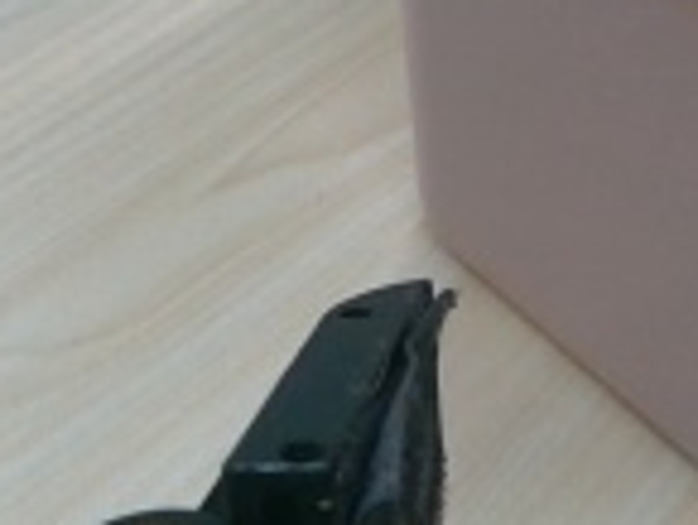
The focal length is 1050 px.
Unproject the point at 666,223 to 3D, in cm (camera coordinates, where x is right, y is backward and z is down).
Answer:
(5.9, -19.0, -0.7)

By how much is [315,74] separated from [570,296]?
129 mm

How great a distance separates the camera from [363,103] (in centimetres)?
31.8

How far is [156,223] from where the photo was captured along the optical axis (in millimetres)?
294

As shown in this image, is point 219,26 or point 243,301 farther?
point 219,26

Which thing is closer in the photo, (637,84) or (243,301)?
(637,84)

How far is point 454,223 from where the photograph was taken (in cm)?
25.8

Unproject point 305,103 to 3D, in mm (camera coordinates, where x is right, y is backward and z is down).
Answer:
(-11, -320, -47)

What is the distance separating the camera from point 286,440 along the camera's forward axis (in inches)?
3.04

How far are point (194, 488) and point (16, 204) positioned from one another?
10.3 centimetres

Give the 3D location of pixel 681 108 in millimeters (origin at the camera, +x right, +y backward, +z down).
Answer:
(55, -169, -26)

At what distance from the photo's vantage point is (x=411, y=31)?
22.5 cm

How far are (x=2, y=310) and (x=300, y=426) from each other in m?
0.216

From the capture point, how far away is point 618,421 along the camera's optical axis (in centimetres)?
24.1

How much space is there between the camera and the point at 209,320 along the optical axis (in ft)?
0.892

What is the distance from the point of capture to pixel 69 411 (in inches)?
10.19

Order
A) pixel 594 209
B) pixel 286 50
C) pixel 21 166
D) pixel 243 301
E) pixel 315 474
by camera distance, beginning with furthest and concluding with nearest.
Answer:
pixel 286 50 > pixel 21 166 > pixel 243 301 > pixel 594 209 > pixel 315 474

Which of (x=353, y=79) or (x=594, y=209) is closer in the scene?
(x=594, y=209)

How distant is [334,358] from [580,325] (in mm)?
155

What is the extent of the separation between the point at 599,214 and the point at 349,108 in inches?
5.01

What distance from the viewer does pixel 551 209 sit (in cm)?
21.9

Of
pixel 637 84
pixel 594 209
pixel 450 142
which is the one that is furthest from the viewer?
pixel 450 142

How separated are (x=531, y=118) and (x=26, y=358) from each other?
13.7 cm
